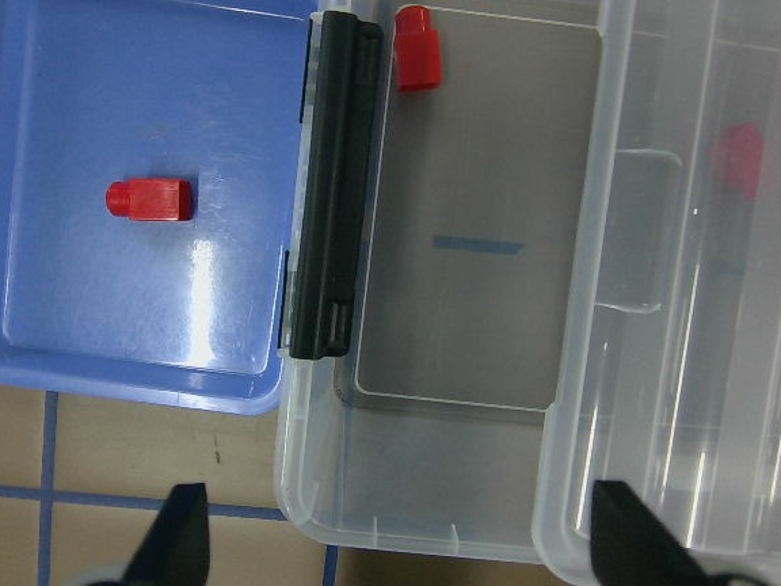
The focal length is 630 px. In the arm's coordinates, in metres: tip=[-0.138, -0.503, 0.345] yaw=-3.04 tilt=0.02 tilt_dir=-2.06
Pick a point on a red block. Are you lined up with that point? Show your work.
Red block: pixel (153, 200)
Going straight down, the gripper lands at: (365, 297)
Gap right in the image ≈ -0.157 m
Gap up in the image ≈ 0.078 m
Image right, in the arm's axes = (cos(yaw), sin(yaw)) = (cos(-3.04), sin(-3.04)) = (-0.995, -0.101)
Image up, in the arm's axes = (-sin(yaw), cos(yaw)) = (0.101, -0.995)
Move = gap right × image right + gap up × image up = -0.157 × (-0.995, -0.101) + 0.078 × (0.101, -0.995) = (0.164, -0.062) m
Goal = tip + move = (-0.138, -0.503) + (0.164, -0.062) = (0.026, -0.565) m
Distance to move = √(0.164² + (-0.062)²) = 0.175 m
Lined up (within 0.02 m)? 0.175 ≥ 0.02, so no
